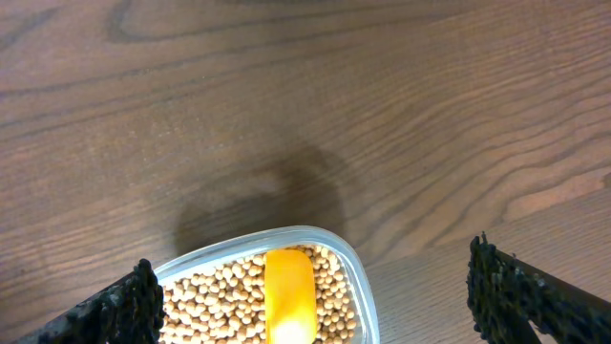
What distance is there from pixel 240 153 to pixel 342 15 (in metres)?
0.152

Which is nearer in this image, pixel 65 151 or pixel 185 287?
pixel 185 287

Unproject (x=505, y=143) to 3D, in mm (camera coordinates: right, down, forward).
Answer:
(195, -25, 295)

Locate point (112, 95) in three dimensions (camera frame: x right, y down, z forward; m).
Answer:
(-0.160, -0.063, 0.257)

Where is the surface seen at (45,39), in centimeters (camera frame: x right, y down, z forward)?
(-21.1, -10.7, 25.1)

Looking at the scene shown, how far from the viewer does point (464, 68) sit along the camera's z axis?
288mm

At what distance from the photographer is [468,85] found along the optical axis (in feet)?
0.949

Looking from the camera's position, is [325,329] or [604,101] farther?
[604,101]

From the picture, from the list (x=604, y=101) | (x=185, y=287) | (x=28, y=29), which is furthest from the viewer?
(x=604, y=101)

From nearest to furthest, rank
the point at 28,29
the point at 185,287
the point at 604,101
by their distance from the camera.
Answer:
the point at 185,287, the point at 28,29, the point at 604,101

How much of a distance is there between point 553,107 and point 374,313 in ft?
0.875

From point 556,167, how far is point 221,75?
33.0 cm

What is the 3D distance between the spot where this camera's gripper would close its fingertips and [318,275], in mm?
137

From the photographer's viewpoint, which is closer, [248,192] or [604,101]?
[248,192]

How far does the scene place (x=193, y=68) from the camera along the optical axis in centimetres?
26.3

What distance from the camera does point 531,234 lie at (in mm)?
301

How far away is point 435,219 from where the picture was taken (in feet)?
0.948

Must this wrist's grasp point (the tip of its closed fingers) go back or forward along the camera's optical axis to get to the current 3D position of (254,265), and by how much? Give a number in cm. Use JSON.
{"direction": "forward", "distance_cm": 12.1}

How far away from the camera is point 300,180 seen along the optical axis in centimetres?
27.5

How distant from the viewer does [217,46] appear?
0.265 m

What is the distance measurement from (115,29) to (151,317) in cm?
25.7

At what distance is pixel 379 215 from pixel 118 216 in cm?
22.7

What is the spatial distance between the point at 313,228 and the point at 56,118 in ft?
0.757

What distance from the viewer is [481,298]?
0.088 m

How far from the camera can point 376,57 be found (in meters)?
0.279

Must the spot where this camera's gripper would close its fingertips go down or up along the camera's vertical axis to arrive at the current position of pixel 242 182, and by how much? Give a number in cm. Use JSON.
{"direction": "up", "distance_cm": 2.5}

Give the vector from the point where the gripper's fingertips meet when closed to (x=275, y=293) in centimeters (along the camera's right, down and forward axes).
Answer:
(-1.7, 4.1, 9.6)
